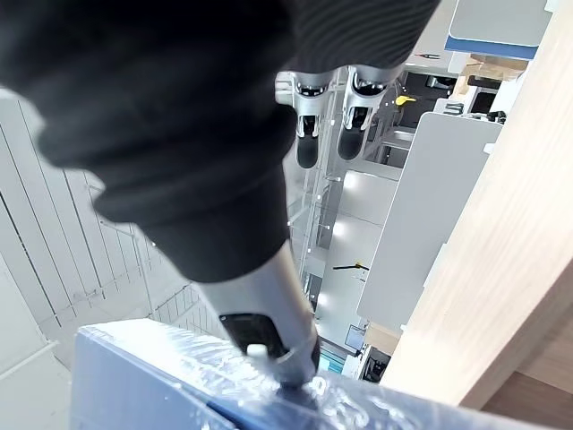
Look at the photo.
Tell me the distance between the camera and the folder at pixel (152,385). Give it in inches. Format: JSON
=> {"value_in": 4.4}
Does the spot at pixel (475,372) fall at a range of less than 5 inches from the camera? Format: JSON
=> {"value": false}
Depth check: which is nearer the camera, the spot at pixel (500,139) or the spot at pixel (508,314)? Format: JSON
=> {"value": "spot at pixel (508,314)"}
